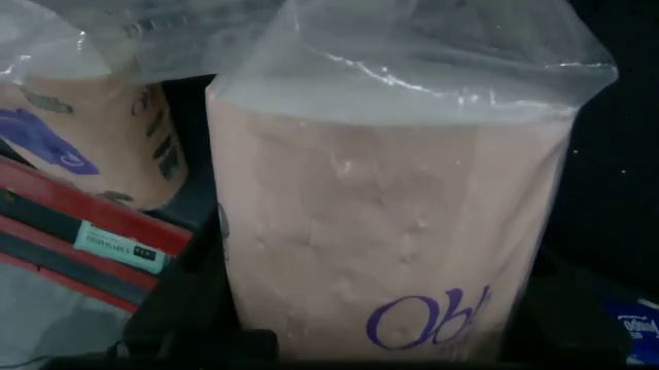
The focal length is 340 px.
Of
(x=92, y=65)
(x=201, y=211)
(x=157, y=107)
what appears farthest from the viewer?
(x=201, y=211)

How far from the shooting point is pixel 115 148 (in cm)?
26.1

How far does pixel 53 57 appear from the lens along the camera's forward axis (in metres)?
0.188

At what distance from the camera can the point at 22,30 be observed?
186mm

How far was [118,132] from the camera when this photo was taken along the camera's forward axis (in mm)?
248

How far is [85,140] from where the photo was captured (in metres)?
0.248

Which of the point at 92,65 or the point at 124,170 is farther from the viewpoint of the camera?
the point at 124,170

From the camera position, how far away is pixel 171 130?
30.5 centimetres

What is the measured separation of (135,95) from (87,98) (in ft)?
0.099

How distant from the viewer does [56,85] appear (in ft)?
0.647

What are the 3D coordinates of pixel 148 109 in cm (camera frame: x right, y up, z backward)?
(-13.5, 5.5, -25.6)

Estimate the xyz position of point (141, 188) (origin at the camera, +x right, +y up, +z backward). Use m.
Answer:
(-0.172, -0.005, -0.315)

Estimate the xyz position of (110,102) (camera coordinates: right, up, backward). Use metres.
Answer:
(-0.142, 0.053, -0.222)

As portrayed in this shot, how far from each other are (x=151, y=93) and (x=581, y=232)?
16.05 inches

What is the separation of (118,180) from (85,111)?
87 mm

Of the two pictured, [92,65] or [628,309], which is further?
[628,309]

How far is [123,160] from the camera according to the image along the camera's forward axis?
0.275m

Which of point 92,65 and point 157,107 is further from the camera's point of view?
point 157,107

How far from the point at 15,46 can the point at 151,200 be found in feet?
0.589

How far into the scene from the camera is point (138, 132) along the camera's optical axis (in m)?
0.262

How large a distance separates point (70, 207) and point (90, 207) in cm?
2.8

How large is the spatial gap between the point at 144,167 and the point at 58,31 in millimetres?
129

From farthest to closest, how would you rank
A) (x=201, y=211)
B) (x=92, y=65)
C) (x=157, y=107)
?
1. (x=201, y=211)
2. (x=157, y=107)
3. (x=92, y=65)
